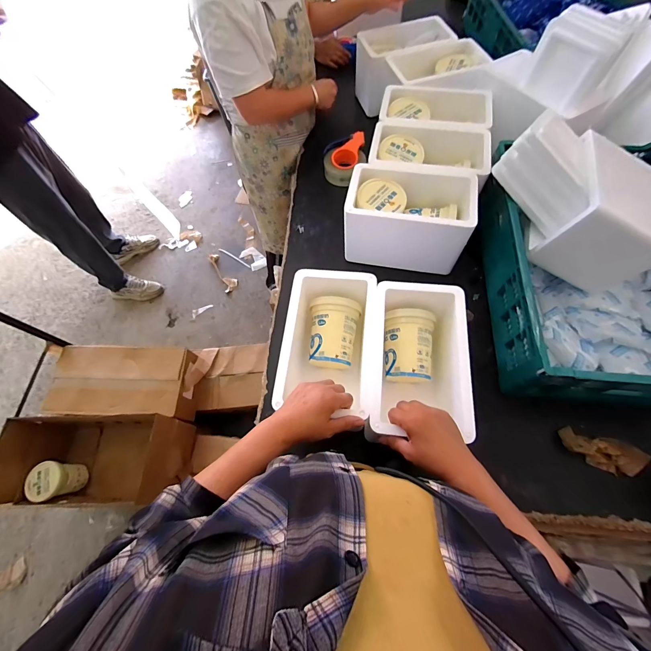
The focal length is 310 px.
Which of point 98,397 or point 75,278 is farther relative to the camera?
point 75,278

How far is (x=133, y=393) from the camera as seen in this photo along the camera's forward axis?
105.8 cm

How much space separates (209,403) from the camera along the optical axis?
1175 mm

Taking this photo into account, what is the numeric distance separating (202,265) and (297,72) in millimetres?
1181

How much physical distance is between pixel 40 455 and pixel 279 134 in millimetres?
1317

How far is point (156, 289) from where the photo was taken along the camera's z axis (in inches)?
68.50

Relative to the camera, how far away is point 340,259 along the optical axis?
84.2 cm

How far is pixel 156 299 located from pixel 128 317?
0.538 feet

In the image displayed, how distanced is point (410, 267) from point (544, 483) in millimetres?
547

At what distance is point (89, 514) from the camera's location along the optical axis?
132.1 centimetres

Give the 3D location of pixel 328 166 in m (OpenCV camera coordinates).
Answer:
(0.009, -0.487, 0.952)

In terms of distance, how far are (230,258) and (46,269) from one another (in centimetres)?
109.9

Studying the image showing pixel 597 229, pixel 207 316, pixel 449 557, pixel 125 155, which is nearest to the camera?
pixel 449 557

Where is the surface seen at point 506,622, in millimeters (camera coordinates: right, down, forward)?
(118, 193, 202)

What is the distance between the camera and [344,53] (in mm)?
1175

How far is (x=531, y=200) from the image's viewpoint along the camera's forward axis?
670 mm

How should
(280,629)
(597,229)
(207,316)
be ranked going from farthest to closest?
1. (207,316)
2. (597,229)
3. (280,629)

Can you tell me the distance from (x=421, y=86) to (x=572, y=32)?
0.334 meters

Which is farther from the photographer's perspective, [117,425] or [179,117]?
[179,117]

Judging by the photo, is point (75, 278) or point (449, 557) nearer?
point (449, 557)

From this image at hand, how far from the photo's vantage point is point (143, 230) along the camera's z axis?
1984 millimetres

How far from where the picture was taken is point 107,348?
113.8cm

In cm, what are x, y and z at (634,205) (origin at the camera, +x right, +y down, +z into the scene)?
(61.6, -23.9, 62.0)
